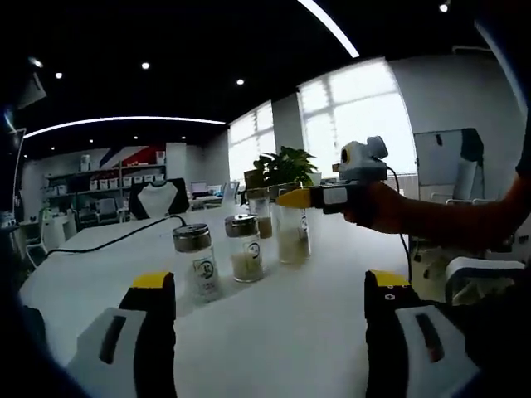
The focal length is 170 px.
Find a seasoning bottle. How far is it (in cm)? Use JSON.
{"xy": [241, 227], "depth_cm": 21.6}
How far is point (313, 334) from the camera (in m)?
0.114
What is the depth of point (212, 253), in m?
0.186
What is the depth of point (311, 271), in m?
0.237
